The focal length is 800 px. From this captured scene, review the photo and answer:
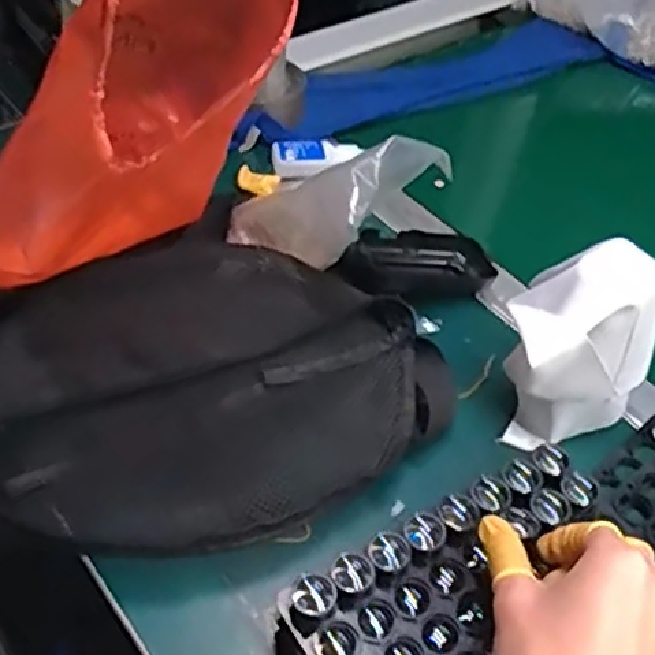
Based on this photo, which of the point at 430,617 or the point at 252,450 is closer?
the point at 430,617

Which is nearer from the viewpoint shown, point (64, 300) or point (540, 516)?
point (540, 516)

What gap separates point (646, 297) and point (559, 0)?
63.7 cm

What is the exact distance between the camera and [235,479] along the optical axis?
0.454 meters

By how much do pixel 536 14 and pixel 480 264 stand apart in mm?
492

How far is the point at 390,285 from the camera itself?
59.9 cm

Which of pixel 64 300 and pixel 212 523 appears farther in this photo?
pixel 64 300

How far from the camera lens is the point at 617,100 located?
0.940 meters

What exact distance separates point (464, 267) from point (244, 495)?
0.287 m

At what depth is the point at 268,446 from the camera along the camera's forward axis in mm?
472

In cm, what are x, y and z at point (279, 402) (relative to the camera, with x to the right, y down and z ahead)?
(-3.0, 4.7, 49.7)

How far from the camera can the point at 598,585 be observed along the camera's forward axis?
1.102ft

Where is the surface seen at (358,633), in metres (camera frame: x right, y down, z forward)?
(0.016, 0.155, 0.396)

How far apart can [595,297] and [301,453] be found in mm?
196

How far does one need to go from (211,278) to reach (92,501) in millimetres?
173

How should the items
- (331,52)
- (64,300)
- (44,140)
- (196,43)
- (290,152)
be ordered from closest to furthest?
(44,140)
(64,300)
(196,43)
(290,152)
(331,52)

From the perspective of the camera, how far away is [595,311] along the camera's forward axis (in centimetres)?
46.9

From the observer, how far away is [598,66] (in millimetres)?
926

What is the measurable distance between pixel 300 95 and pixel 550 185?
0.428 metres

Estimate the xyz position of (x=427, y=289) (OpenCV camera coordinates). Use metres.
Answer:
(0.076, -0.028, 0.618)

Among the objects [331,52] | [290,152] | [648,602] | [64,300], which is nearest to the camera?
[648,602]

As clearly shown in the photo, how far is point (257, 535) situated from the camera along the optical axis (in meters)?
0.442

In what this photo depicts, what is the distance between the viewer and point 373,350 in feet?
1.740
